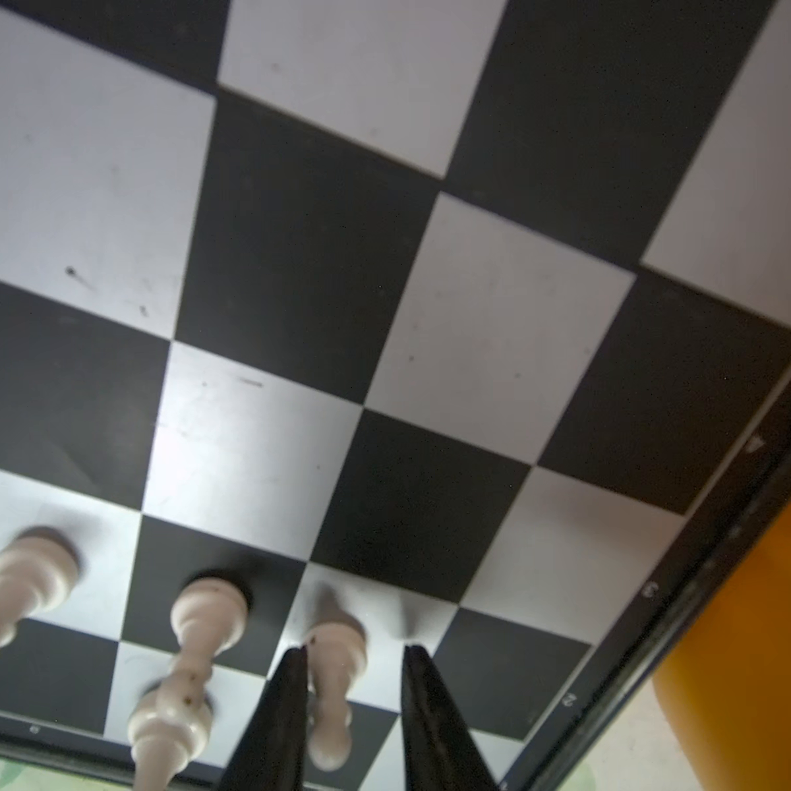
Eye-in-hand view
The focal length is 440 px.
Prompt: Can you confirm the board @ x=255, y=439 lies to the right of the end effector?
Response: no

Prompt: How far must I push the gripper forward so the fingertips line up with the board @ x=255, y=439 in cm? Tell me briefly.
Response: Approximately 1.2 cm.

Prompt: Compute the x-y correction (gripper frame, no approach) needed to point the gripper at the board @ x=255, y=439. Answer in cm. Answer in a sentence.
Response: Go 1.8 cm to the left and 4.6 cm up.

